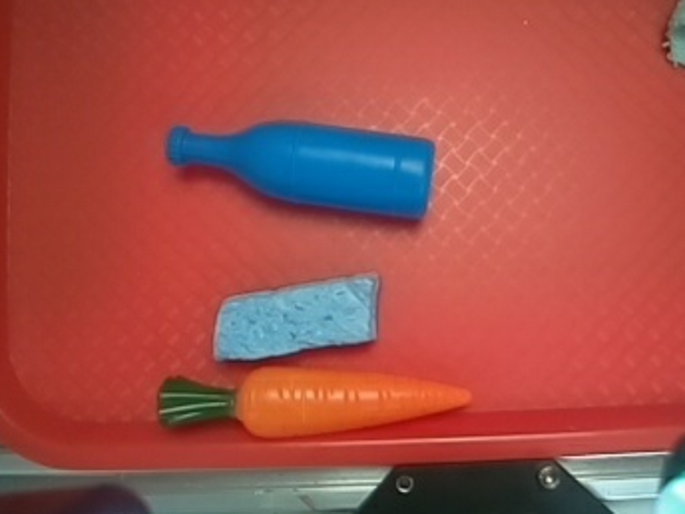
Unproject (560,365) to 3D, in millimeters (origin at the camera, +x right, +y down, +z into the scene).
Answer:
(95, 47, 279)

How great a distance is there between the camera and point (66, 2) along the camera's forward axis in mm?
312

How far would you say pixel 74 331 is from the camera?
29.7cm

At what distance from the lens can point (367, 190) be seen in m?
0.28

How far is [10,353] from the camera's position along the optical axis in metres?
0.30

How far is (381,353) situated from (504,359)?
0.177ft

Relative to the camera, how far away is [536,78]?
0.29 meters

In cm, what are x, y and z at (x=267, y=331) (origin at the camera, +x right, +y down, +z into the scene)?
(-3.1, 3.1, 27.8)

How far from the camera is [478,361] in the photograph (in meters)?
0.28

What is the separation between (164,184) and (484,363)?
0.530ft

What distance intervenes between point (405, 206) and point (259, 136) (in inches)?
2.66

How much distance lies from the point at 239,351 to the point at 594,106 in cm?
19.0

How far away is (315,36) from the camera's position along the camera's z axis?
0.30m

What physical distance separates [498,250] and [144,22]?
0.19 metres

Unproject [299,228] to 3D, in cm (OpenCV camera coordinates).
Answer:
(-1.9, -1.3, 29.3)

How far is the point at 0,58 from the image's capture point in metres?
0.31

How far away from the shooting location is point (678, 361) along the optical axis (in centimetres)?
27.6

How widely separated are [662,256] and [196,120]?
217 millimetres
